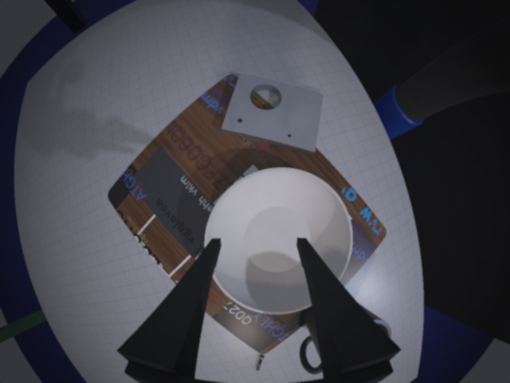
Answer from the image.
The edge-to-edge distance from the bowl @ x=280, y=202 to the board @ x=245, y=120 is 4.6 cm.
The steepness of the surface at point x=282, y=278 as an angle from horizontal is 32 deg.
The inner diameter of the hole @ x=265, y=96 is 4.6 cm.
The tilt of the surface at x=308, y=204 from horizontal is 36 deg.
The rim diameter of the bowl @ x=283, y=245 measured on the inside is 17.2 cm.
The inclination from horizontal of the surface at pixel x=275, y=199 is 32 deg.
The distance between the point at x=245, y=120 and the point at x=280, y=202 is 12.1 cm.
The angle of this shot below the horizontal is 85 deg.
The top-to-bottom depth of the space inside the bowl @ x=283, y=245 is 4.1 cm.
